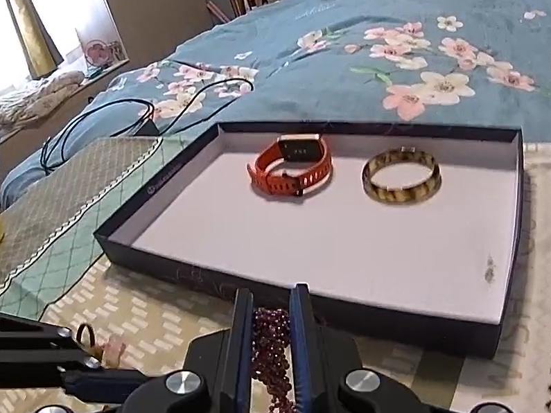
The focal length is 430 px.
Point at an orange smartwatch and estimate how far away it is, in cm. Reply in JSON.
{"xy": [298, 147], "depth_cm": 38.0}
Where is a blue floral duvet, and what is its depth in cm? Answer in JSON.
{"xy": [506, 28], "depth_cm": 81.0}
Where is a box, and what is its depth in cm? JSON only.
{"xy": [417, 272], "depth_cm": 24.8}
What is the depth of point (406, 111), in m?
0.545
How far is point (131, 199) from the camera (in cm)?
36.0
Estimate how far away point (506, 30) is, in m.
0.797
